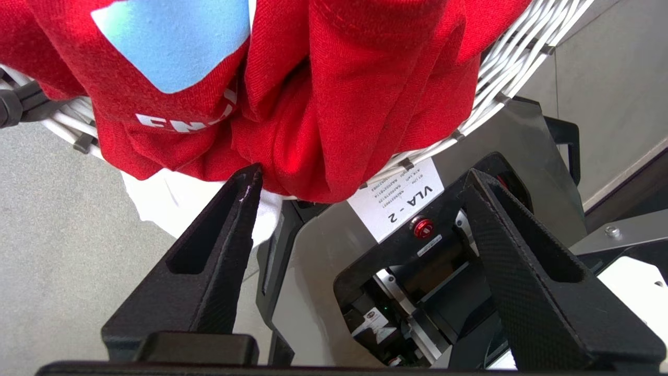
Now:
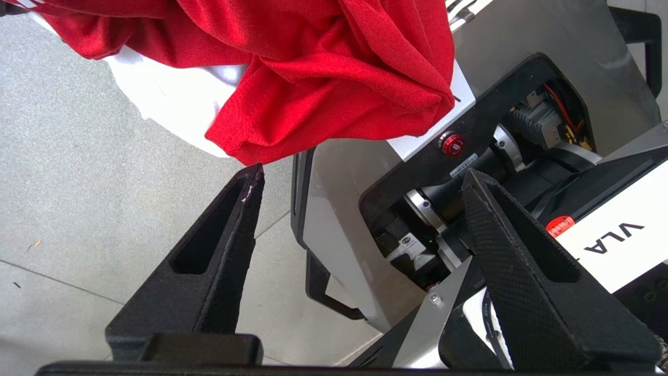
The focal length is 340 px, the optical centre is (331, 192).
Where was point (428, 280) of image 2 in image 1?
[389, 354]
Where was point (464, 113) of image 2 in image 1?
[434, 200]
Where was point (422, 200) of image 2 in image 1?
[388, 275]
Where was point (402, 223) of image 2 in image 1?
[368, 298]
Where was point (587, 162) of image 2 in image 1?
hidden
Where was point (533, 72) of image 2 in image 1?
[490, 165]
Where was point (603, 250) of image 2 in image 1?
hidden
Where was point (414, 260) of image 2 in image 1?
[377, 334]
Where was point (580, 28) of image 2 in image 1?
[525, 132]
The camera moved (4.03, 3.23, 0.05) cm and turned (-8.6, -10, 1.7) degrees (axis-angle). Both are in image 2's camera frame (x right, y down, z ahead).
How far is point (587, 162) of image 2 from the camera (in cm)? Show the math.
In image 1: hidden, so can't triangulate
Depth ≈ 29.5 cm
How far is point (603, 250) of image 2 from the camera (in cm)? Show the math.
In image 1: hidden, so can't triangulate
Depth ≈ 21.4 cm
